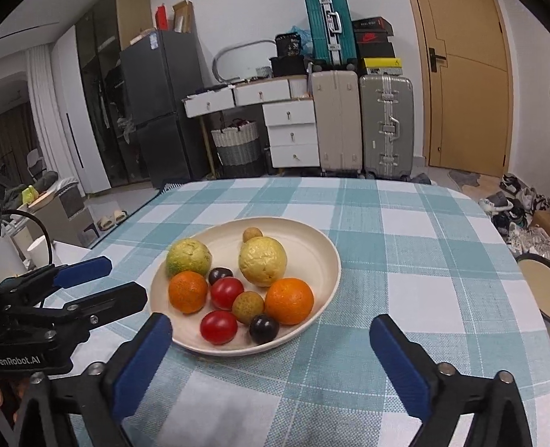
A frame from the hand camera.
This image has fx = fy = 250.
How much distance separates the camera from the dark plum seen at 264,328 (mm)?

That's 172 mm.

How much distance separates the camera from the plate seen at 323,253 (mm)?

That's 251 mm.

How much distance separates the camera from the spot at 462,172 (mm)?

That's 1659 mm.

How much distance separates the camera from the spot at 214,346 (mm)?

That's 180 mm.

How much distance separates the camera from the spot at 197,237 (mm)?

That's 300 mm.

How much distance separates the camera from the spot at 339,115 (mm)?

That's 1418 mm.

